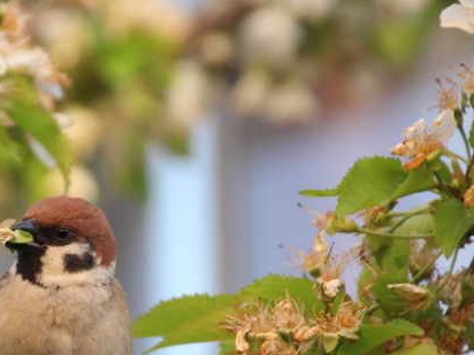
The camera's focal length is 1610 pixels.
<question>distance from camera to the bird at (54, 338)?</question>
<answer>Looks like 629 millimetres.</answer>
<question>Could you check which is nearer to the camera, the point at (451, 186) or the point at (79, 265)?</question>
<answer>Looks like the point at (451, 186).</answer>
<question>Report the depth value at the green leaf at (216, 308).</question>
<answer>Around 526 millimetres.</answer>
<question>need distance the bird at (54, 338) to the green leaf at (216, 308)</question>
<answer>About 117 millimetres.</answer>
